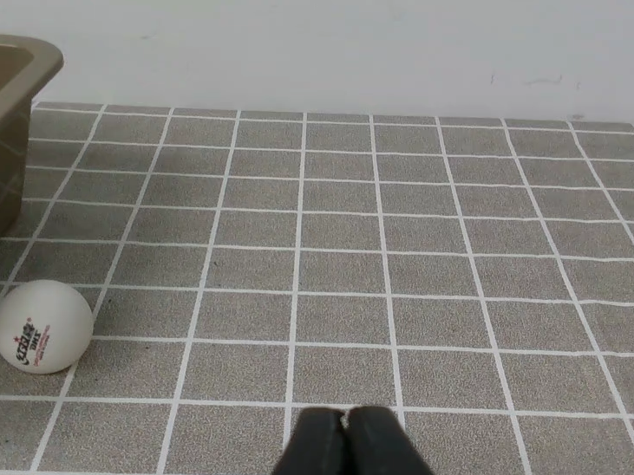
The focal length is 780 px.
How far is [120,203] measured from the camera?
466 mm

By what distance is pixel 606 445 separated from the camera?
1.033ft

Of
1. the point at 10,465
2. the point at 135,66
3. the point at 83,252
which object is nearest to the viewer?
the point at 10,465

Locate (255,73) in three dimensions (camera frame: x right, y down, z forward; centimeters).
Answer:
(-4.4, -11.6, 56.1)

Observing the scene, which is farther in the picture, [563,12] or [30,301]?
[563,12]

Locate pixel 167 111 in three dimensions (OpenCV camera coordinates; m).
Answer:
(-0.107, -0.091, 0.570)

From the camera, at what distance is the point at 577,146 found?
0.521 meters

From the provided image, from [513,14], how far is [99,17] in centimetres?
28.0

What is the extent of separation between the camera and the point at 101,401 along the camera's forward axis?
1.102ft

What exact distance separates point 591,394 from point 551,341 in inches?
1.42

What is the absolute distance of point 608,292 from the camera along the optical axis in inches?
15.66

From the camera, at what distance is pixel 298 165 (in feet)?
1.651

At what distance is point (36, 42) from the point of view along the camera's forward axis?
1.388ft

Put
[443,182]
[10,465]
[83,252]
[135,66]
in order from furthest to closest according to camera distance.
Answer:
[135,66] > [443,182] > [83,252] > [10,465]

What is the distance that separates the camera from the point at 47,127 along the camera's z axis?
54.7cm

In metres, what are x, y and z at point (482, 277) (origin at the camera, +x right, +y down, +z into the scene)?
(0.086, 0.021, 0.406)

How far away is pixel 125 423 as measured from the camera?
326mm

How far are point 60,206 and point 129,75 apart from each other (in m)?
0.139

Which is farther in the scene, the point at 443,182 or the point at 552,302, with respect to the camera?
the point at 443,182

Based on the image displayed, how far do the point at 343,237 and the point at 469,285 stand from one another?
7.6cm

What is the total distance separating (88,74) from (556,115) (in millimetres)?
338

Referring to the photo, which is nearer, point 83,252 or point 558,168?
point 83,252

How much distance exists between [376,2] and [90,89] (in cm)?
21.3
